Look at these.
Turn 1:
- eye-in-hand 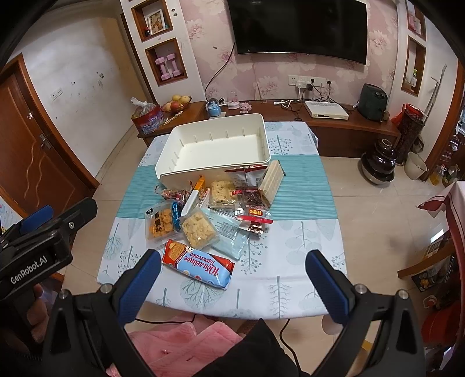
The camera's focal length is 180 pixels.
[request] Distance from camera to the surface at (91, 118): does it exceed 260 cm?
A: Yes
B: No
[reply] B
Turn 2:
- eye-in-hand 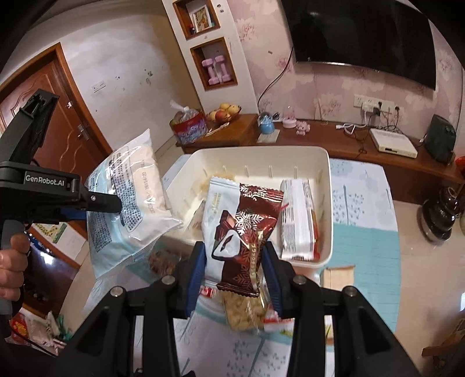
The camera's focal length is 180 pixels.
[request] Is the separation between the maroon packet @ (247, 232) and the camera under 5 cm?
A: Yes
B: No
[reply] B
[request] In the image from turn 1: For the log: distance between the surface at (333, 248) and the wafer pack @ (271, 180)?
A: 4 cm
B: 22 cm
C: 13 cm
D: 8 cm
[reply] B
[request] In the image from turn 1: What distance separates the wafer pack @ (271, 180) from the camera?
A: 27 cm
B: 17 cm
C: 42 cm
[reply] C
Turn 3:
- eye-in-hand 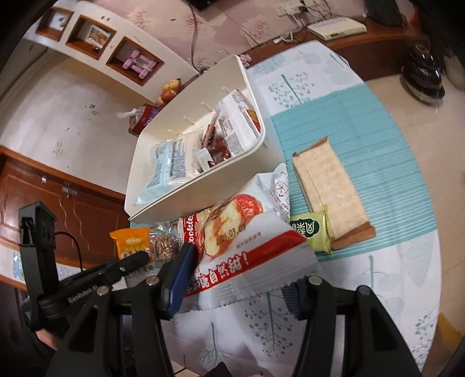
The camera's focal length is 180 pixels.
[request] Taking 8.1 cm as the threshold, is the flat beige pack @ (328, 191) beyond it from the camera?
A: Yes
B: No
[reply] A
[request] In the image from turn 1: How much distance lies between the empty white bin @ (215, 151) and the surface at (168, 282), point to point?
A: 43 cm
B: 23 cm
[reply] A
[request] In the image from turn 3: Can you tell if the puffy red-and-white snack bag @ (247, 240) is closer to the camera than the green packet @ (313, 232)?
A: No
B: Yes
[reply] B
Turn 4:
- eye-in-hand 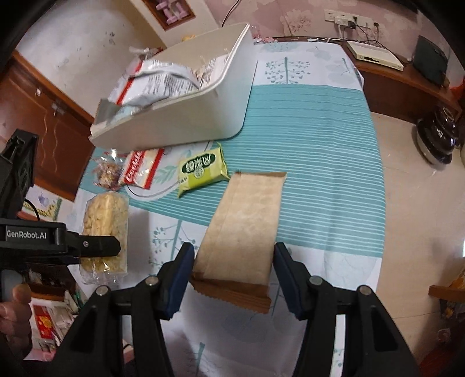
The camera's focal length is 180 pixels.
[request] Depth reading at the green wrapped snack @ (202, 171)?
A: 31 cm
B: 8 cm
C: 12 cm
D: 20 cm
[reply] D
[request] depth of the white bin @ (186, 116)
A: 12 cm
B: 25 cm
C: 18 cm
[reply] C
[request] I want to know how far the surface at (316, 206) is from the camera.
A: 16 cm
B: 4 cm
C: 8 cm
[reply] A
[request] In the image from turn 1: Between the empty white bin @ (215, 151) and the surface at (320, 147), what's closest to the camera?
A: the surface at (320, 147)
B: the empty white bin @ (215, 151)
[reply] B
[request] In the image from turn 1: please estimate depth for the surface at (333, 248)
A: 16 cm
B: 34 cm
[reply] B
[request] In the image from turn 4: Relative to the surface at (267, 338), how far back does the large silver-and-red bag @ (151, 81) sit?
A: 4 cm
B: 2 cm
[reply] B
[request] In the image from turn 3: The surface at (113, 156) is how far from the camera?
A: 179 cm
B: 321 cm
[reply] A
